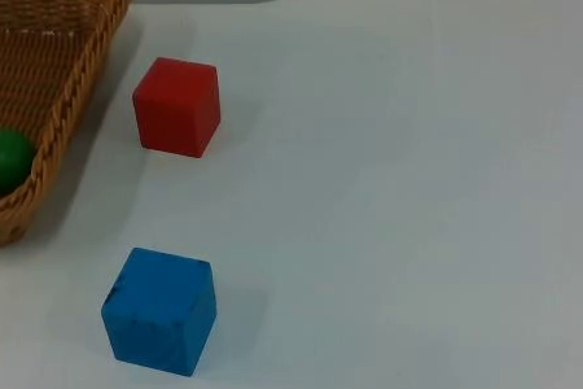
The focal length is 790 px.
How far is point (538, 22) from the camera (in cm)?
66.6
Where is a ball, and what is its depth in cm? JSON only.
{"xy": [3, 156], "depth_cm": 52.6}
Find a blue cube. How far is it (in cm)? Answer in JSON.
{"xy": [161, 311], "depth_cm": 42.9}
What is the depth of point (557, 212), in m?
0.525
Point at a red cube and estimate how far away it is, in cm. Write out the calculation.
Position in the image: (178, 105)
Endpoints: (168, 152), (184, 61)
Size in pixels = sqrt((184 - 168)**2 + (152 - 61)**2) = 92 px
True size ~ 6.6 cm
Depth = focal length * true size / size in pixels = 790 * 6.6 / 92 = 56.7 cm
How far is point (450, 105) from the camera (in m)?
0.604
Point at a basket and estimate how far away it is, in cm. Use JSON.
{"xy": [75, 75], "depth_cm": 55.6}
